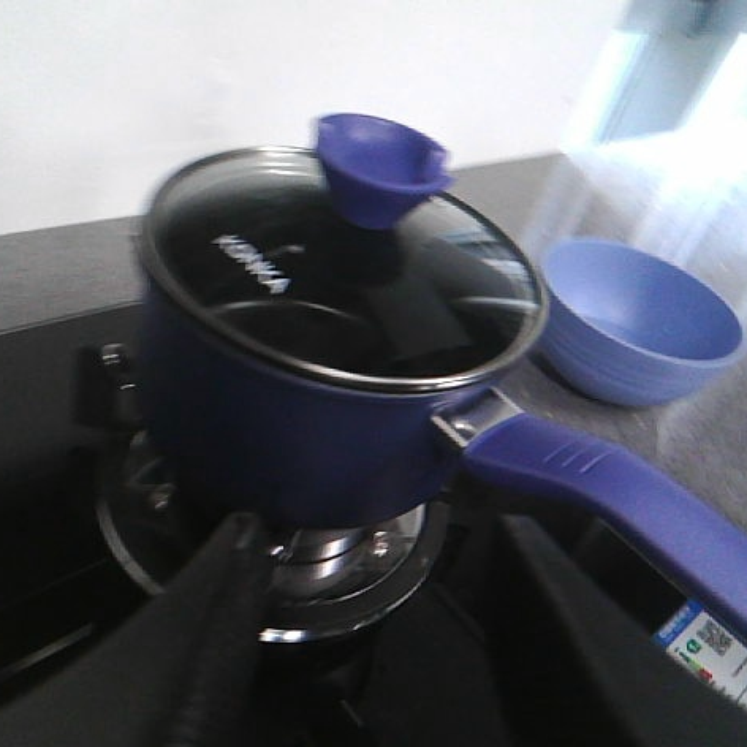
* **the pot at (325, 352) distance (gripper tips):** 6 inches
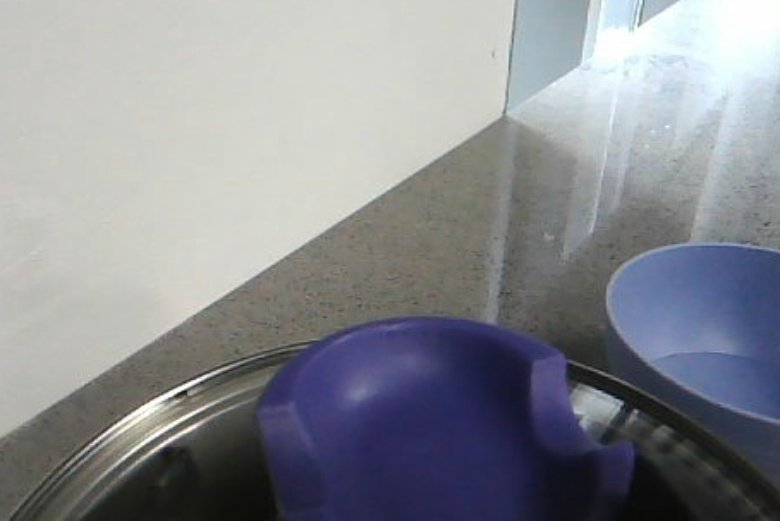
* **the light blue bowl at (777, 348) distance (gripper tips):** 15 inches
